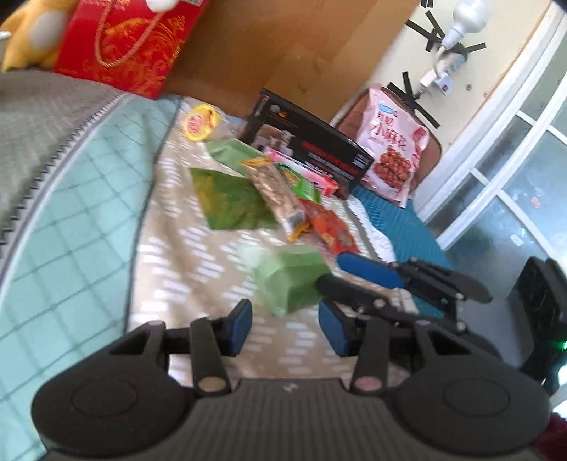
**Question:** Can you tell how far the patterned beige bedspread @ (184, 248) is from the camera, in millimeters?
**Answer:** ~170 millimeters

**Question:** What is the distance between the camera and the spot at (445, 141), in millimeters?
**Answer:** ~671 millimeters

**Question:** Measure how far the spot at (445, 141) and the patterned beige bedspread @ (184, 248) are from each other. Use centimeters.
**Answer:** ~81.0 centimeters

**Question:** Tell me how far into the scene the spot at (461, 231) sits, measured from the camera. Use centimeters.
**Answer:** ~63.4 centimeters

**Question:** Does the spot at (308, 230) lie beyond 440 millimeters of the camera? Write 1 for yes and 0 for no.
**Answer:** 0

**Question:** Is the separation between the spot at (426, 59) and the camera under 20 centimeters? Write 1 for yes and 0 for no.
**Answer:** 0

